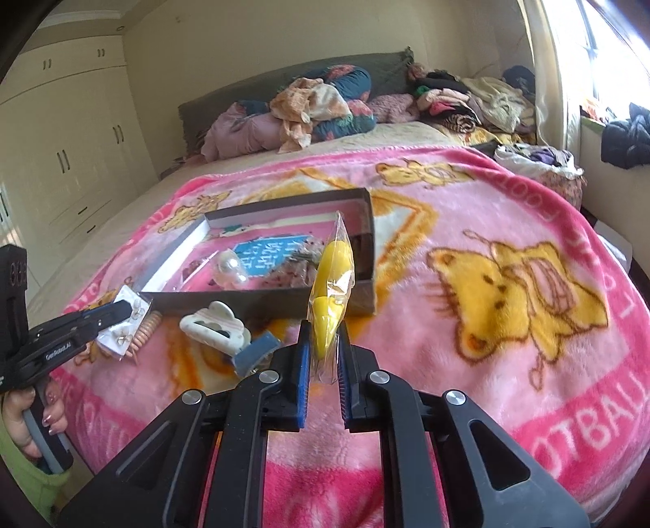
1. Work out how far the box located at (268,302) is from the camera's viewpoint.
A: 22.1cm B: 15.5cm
A
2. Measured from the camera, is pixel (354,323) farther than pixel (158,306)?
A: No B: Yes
A
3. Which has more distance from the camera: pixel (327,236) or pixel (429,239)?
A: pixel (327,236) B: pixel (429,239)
A
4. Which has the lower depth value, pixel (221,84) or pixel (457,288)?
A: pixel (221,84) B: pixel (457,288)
B
